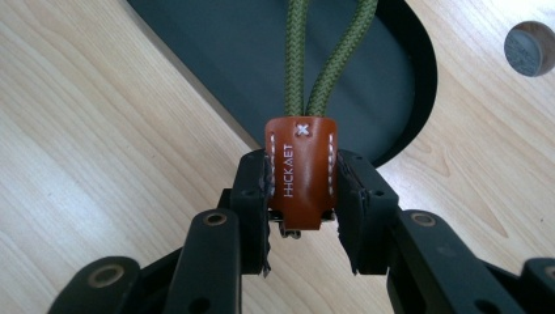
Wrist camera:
Is distance camera to the black oval tray at x=229, y=52 smaller than 100 millimetres? no
the spot at x=424, y=73 or the small round disc at x=530, y=50 nearer to camera the spot at x=424, y=73
What depth does the camera see the spot at x=282, y=69 at? I need it in millimeters. 235 millimetres
Estimate depth: the spot at x=149, y=191. I need it in millimeters. 228 millimetres
What's the range from the camera to the spot at x=136, y=66? I need it in millimeters. 232 millimetres
i need the depth for the spot at x=221, y=139
I need it in millimeters. 232 millimetres
